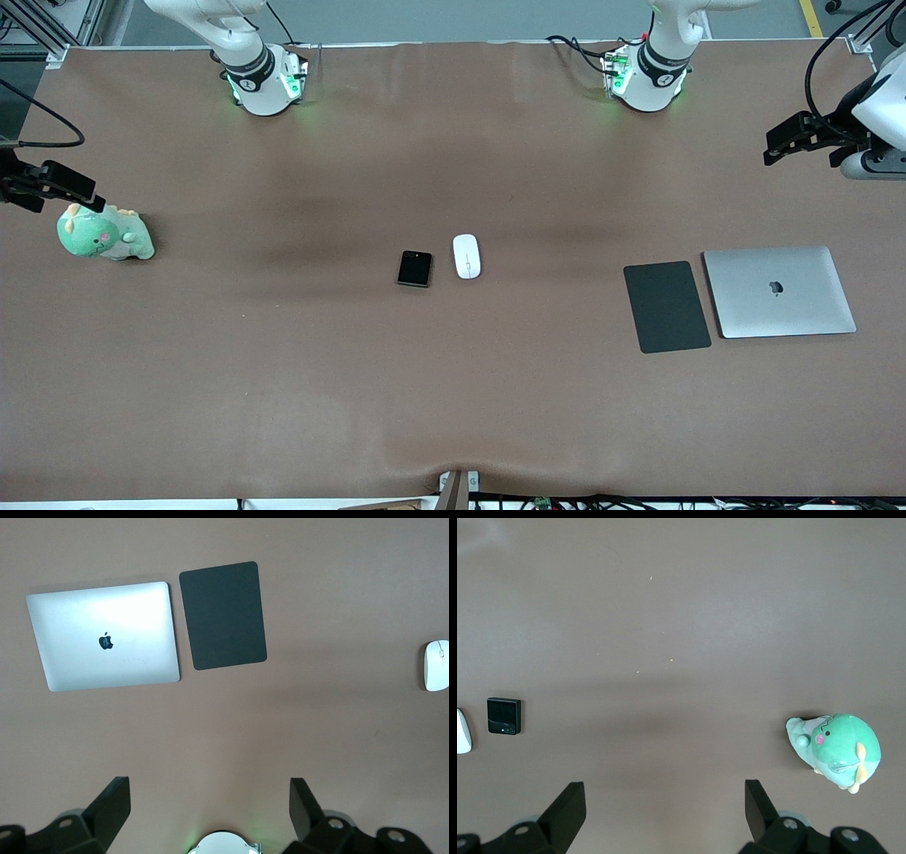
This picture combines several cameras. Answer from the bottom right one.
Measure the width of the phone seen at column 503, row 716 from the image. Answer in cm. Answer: Around 7.7 cm, I'd say.
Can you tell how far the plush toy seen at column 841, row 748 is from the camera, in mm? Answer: 437 mm.
